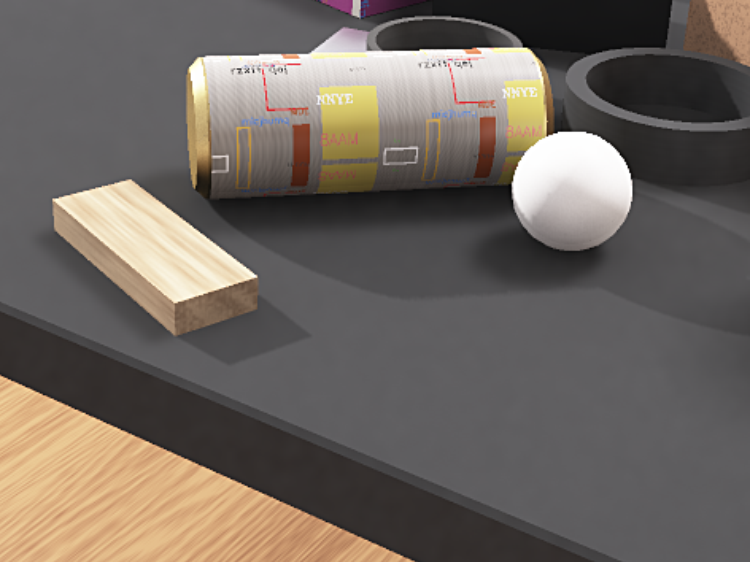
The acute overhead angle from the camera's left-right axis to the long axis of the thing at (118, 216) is 53 degrees.
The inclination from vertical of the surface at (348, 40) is 90 degrees.
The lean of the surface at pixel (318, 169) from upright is 15 degrees.
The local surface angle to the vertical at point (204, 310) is 0 degrees.
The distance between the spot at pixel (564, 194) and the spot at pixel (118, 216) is 155 mm.
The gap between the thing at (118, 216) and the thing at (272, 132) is 18 mm.
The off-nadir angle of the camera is 60 degrees.
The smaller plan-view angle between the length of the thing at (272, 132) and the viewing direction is 77 degrees.
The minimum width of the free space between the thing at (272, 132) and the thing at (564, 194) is 9 mm.
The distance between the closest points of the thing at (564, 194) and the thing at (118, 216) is 100 mm.
